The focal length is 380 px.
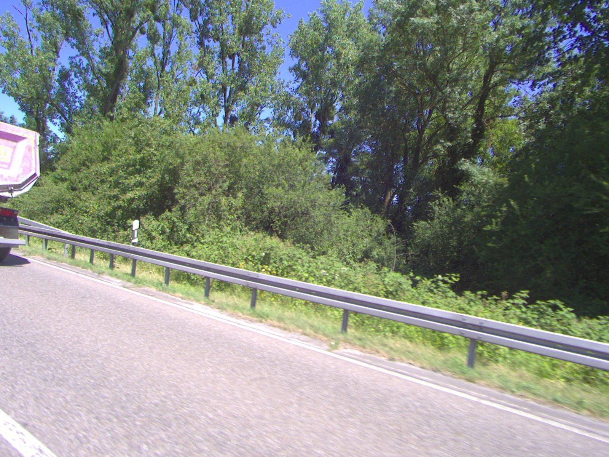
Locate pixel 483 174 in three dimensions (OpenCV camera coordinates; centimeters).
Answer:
(1056, -305, 2234)

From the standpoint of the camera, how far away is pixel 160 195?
14.7 meters

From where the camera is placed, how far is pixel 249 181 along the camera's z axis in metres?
15.5

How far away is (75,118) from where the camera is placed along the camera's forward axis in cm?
3503

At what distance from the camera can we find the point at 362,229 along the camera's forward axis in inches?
710

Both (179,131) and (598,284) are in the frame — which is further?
(179,131)

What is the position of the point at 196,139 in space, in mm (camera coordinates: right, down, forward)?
(-4435, -3487, 15451)

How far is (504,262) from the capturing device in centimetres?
1147

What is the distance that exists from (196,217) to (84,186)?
27.8ft

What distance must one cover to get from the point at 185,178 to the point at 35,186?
17.7 ft

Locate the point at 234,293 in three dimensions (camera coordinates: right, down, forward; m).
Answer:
(-1.83, 1.64, 9.74)

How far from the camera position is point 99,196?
54.8ft

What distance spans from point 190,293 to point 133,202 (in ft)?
27.1

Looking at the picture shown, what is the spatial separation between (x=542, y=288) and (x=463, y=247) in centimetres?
1003

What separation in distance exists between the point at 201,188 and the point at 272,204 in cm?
285

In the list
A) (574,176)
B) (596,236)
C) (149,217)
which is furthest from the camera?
(149,217)

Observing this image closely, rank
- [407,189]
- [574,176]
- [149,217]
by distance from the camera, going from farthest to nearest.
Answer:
[407,189] → [149,217] → [574,176]

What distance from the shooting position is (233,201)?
1447 centimetres

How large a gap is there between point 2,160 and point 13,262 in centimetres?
230

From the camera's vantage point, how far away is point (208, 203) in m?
13.6

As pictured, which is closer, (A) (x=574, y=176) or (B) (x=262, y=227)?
(A) (x=574, y=176)

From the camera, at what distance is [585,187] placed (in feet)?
33.5

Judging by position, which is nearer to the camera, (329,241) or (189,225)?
(189,225)
